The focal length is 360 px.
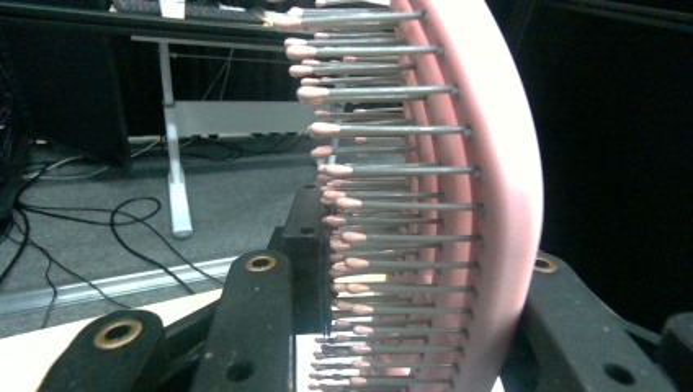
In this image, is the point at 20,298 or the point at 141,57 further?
the point at 141,57

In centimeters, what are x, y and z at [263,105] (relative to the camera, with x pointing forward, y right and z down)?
(155.0, -36.1, -39.9)

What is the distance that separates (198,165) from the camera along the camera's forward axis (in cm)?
174.4

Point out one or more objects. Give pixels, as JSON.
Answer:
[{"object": "bristles", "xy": [384, 172]}]

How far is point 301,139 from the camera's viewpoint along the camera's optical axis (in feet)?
7.100

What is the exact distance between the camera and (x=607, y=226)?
101.0 centimetres

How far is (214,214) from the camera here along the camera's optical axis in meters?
1.471

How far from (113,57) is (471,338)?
4.754 feet

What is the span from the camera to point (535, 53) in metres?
1.174

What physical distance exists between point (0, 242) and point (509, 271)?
1.617 metres

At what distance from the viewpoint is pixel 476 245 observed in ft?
0.208

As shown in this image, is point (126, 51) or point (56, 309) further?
point (126, 51)

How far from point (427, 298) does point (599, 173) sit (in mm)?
1195

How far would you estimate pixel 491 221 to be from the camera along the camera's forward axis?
0.060 m

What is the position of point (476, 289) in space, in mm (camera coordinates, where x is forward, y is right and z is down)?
(65, 24, 17)

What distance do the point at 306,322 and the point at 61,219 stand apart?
159.9 cm

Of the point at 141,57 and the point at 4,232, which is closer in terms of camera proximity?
the point at 4,232

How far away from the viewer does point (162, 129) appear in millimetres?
1774
